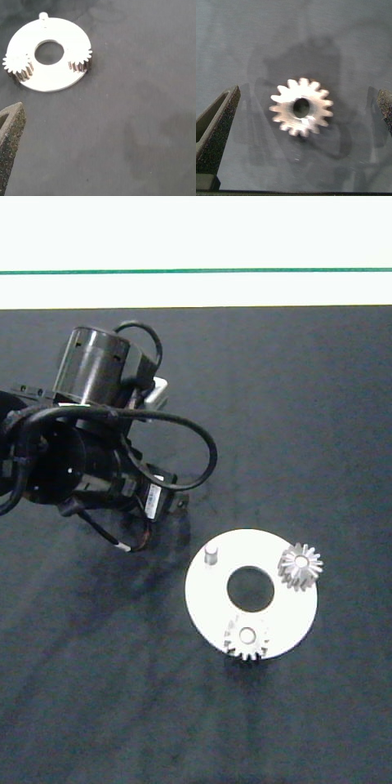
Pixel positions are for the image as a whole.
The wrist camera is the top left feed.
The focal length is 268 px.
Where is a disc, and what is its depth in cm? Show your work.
Pixel: (49, 54)
Opposite edges: (21, 82), (78, 26)
Size in pixels = √((78 − 21)² + (82 − 26)²) = 80 px
Real size ≈ 13.8 cm
Distance from the camera = focal length × real size / size in pixels = 268 × 13.8 / 80 = 46.2 cm
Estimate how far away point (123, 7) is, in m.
0.481
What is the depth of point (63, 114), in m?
0.411
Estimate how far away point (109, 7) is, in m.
0.481
